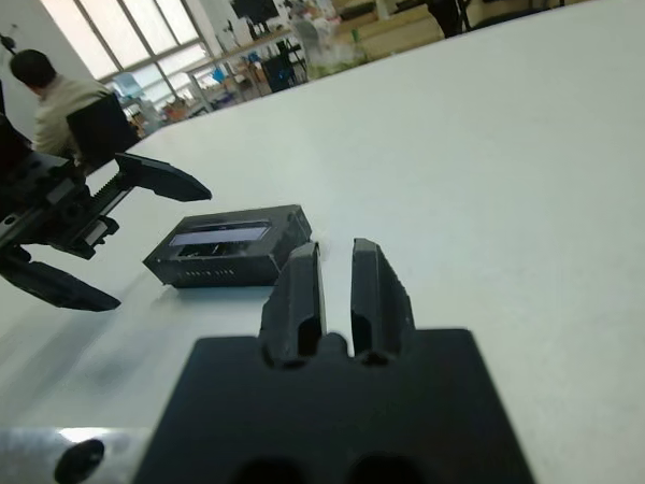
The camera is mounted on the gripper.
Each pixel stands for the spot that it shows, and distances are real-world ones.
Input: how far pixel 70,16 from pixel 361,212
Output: About 4.895 m apart.
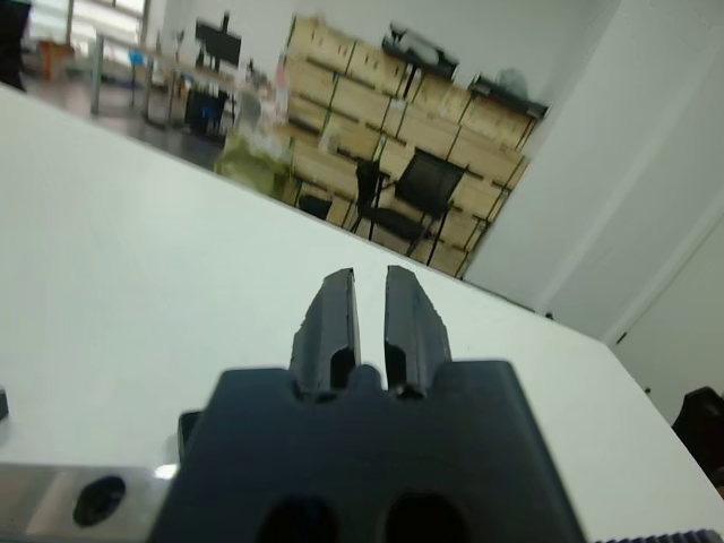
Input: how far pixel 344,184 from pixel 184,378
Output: About 2.437 m apart.
